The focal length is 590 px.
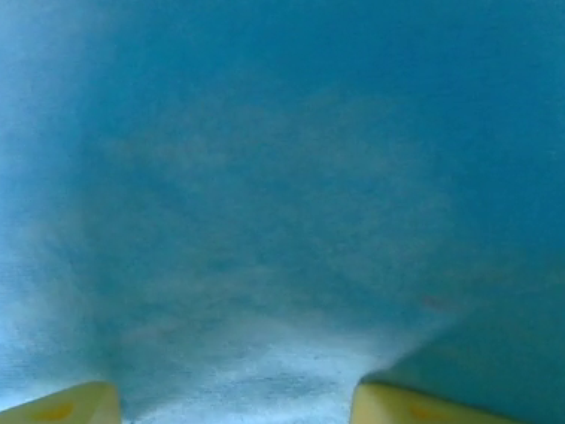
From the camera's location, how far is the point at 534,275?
0.080m

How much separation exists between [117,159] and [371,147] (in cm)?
3.7

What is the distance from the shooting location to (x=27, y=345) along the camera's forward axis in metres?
0.105

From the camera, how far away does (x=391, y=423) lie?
7.9cm

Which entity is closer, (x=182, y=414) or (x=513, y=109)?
(x=513, y=109)

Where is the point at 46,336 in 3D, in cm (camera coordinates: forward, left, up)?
(10.3, 4.3, -2.3)

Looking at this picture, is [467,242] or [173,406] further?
[173,406]

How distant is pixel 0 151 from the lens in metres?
0.089

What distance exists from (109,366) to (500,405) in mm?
63

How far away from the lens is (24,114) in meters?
0.085

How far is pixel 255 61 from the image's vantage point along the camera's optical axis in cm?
7.6

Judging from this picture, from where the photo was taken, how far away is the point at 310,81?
7.6 centimetres

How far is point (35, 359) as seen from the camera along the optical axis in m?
0.106

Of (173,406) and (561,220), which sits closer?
(561,220)

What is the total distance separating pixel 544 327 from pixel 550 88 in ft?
0.107

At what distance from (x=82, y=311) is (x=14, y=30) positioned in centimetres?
4.7

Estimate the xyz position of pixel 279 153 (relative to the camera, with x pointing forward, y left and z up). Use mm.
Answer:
(80, 1, 8)

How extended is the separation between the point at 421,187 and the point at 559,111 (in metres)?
0.018

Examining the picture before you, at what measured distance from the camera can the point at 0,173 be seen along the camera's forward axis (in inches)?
3.56

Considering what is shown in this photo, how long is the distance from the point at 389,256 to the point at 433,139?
0.057 feet

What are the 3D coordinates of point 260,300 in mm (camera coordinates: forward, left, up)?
(89, 4, -13)
